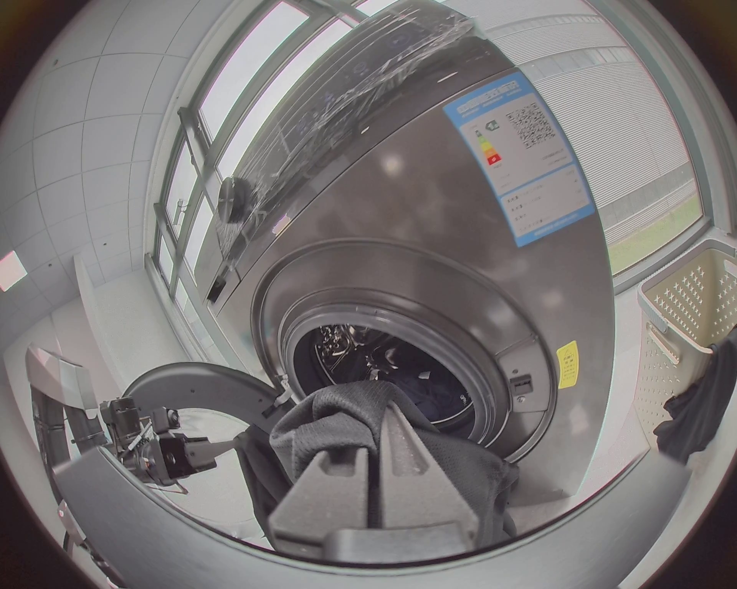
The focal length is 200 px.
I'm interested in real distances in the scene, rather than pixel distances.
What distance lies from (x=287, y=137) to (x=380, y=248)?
138 mm

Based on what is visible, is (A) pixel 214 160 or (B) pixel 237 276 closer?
(B) pixel 237 276

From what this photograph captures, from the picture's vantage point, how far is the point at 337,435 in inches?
2.37

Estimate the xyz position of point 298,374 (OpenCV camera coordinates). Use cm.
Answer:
(-12.4, 14.2, 32.7)

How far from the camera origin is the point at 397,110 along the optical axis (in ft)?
0.369

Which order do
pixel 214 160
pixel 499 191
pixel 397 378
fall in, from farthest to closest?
1. pixel 214 160
2. pixel 397 378
3. pixel 499 191

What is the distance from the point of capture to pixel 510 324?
0.149 meters

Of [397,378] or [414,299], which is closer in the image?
[414,299]

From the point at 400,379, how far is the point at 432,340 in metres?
0.336

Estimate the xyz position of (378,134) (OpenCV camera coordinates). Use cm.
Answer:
(0.7, -11.9, 12.5)

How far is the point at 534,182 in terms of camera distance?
98 mm

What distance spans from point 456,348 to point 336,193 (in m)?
0.176

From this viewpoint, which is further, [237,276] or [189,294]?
[189,294]

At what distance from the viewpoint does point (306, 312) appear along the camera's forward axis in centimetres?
24.0

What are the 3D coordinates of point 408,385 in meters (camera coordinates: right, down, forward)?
(0.089, 0.209, 0.423)

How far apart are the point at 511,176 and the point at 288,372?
0.396 meters

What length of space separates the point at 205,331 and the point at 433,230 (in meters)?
3.029

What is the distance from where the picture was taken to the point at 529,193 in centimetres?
10.2

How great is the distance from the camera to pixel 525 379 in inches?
6.29

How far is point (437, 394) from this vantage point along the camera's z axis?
426mm

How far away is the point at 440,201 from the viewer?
0.130 m

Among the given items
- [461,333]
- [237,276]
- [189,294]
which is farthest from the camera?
[189,294]

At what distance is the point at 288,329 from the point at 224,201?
19.2 cm
